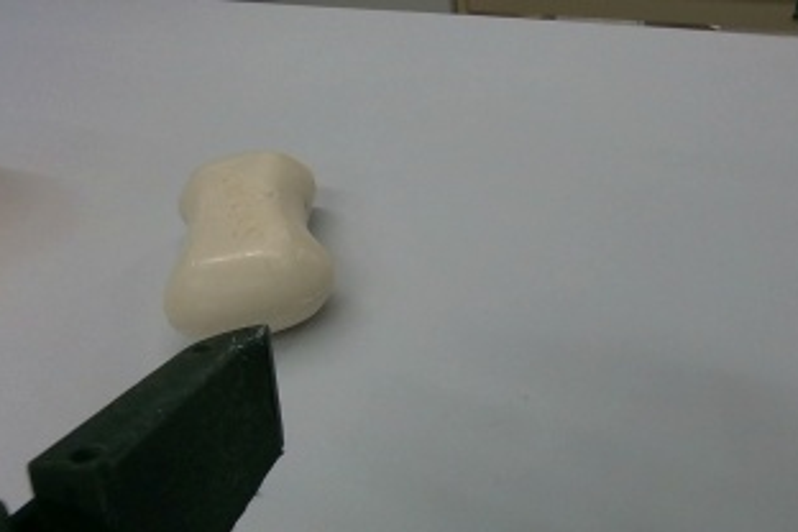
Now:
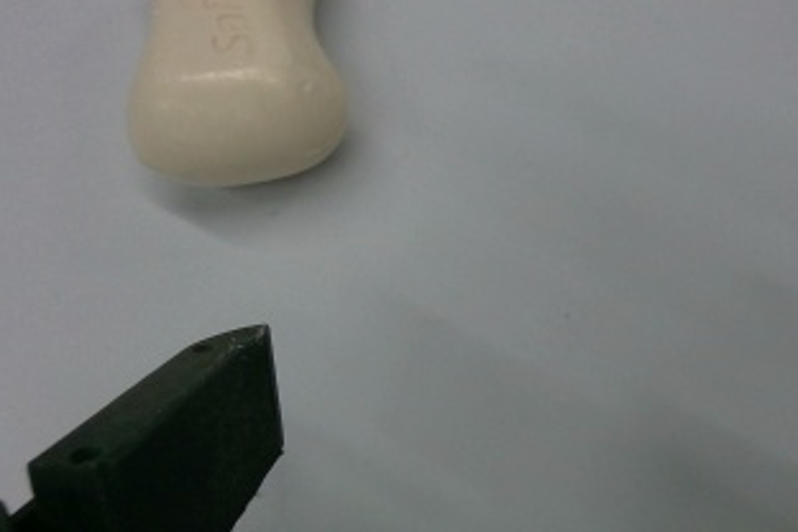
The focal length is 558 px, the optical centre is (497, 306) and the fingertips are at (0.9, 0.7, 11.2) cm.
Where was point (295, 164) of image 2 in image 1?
[293, 313]
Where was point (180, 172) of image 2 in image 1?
[203, 327]
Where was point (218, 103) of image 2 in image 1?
[235, 273]
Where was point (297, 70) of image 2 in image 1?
[294, 246]
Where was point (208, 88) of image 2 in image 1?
[227, 264]
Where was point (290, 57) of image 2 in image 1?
[289, 238]
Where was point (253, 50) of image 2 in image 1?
[262, 237]
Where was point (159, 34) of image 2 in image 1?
[194, 239]
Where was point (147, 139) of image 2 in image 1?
[178, 307]
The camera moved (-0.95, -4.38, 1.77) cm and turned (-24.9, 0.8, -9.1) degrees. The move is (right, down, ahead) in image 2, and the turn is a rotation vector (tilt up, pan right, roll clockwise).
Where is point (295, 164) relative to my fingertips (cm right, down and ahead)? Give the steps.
Match in image 1: (293, 313)
Lens distortion: small
Without the rotation = (293, 313) rotated by (24.9, -0.8, 9.1) degrees = (283, 17)
Shift in y = 17 − 164 = -147 px
Pixels from centre = 17 − 306 = -289 px
Depth = (focal length × move down − pixels from centre × move ahead) ÷ shift = (558 × (-4.38) − (-289) × 1.77) ÷ (-147) = (-2444.04 − (-511.53)) ÷ (-147) = -1932.51 ÷ (-147) = 13.1 cm
Right of the camera = (x − centre x) × depth ÷ focal length = (295 − 497) × 13.1 ÷ 558 = -4.7 cm
Down from the camera = (y − centre y) × depth ÷ focal length = (164 − 306) × 13.1 ÷ 558 = -3.3 cm
Offset = (right, down, depth) − fingertips = (-4.7, -3.3, 13.1) − (0.9, 0.7, 11.2) = (-5.6, -4.0, 1.9) cm
If I closed now, would that point be between the fingertips? no
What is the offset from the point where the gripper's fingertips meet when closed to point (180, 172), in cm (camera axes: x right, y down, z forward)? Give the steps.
Match in image 1: (203, 327)
Lens distortion: small
Without the rotation = (203, 327) rotated by (24.9, -0.8, 9.1) degrees = (183, 17)
Shift in y = 17 − 172 = -155 px
Pixels from centre = 17 − 306 = -289 px
Depth = (focal length × move down − pixels from centre × move ahead) ÷ shift = (558 × (-4.38) − (-289) × 1.77) ÷ (-155) = (-2444.04 − (-511.53)) ÷ (-155) = -1932.51 ÷ (-155) = 12.5 cm
Right of the camera = (x − centre x) × depth ÷ focal length = (180 − 497) × 12.5 ÷ 558 = -7.1 cm
Down from the camera = (y − centre y) × depth ÷ focal length = (172 − 306) × 12.5 ÷ 558 = -3.0 cm
Offset = (right, down, depth) − fingertips = (-7.1, -3.0, 12.5) − (0.9, 0.7, 11.2) = (-8.0, -3.7, 1.3) cm
If I closed now, would that point be between the fingertips? no
